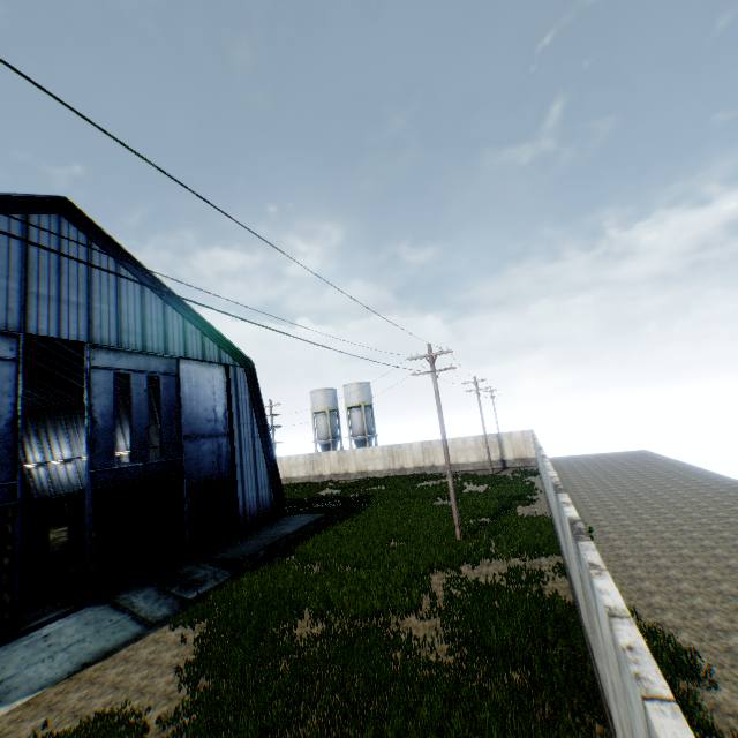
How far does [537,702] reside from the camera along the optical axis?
7707mm

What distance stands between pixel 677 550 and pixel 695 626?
572 centimetres

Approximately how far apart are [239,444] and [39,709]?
14.7 meters

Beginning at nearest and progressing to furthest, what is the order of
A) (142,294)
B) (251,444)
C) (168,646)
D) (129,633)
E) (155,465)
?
1. (168,646)
2. (129,633)
3. (155,465)
4. (142,294)
5. (251,444)

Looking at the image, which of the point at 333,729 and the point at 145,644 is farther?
the point at 145,644

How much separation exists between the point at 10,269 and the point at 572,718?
2157 cm

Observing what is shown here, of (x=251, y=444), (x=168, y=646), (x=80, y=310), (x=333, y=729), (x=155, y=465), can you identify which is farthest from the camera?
(x=251, y=444)

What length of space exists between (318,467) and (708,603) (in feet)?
134

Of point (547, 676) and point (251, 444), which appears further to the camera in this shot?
point (251, 444)

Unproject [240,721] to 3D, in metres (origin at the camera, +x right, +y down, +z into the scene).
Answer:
(-2.67, 7.31, 7.66)

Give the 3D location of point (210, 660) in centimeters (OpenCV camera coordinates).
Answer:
(-449, 825, 1046)

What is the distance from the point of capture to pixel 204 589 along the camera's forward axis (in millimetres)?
15695

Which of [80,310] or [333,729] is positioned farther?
[80,310]

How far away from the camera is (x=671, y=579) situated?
1202cm

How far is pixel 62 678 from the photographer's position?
10.8m

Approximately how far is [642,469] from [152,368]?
35.8 meters

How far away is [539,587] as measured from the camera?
1196 centimetres

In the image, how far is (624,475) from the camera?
2852cm

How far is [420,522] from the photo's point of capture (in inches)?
828

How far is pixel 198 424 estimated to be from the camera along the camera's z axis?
2102 centimetres

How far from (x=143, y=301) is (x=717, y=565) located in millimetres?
26509

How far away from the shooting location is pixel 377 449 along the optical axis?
147ft

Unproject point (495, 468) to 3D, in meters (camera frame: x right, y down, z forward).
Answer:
(13.81, 10.91, 40.34)
